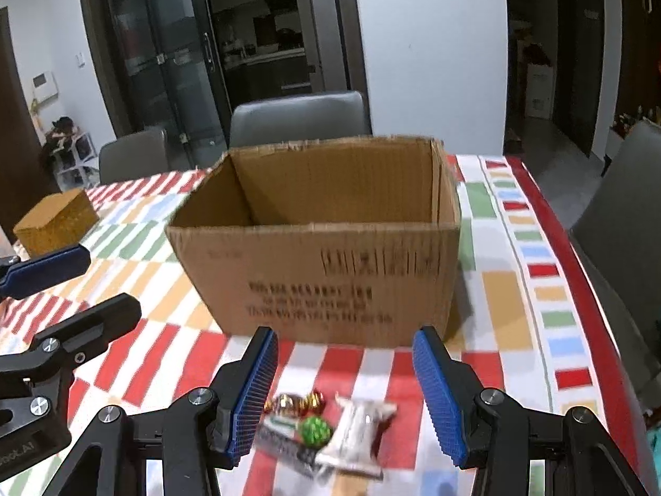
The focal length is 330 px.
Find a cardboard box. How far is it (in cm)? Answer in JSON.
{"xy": [320, 263], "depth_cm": 23.0}
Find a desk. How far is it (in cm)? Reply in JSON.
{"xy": [499, 295], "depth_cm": 33.0}
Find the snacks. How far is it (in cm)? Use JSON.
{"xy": [324, 430], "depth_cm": 22.9}
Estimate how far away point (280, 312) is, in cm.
28.2
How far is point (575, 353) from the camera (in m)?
0.254
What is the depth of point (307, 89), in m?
3.189
